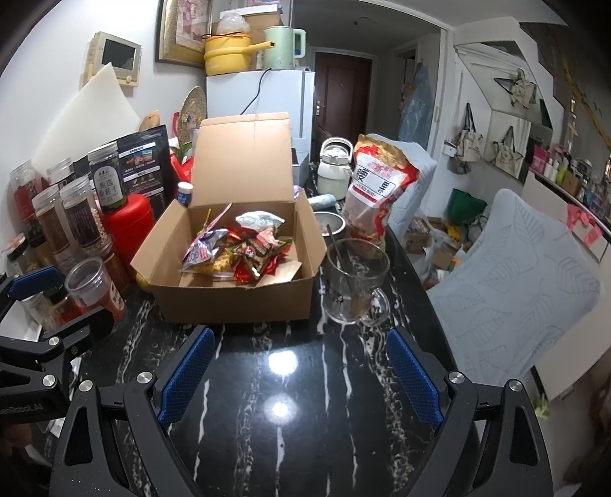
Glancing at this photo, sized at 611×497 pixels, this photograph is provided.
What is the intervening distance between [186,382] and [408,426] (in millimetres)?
280

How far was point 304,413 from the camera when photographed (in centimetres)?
24.2

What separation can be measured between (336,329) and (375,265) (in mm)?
113

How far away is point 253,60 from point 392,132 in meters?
2.50

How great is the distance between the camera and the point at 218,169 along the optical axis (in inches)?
18.55

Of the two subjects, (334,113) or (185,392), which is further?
(334,113)

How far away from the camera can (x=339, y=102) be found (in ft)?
10.27

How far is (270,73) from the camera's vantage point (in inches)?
31.59

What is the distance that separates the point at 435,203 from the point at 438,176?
11.13 inches

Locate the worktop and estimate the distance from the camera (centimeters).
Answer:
(290,401), 25.4 centimeters

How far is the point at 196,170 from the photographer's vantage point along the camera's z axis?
0.47 metres

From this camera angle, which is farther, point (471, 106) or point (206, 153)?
point (471, 106)

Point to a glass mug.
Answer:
(353, 283)

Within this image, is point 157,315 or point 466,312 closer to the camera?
point 157,315

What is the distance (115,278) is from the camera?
328 millimetres

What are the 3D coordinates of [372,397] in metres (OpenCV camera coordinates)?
(0.093, 0.176, 0.258)

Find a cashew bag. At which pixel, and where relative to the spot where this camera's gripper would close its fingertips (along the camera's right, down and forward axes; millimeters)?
[376,187], offset (143, -175, 287)

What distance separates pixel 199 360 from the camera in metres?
0.10

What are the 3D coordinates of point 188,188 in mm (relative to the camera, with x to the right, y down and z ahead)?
(-233, -151, 433)

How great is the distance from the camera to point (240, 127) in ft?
1.62
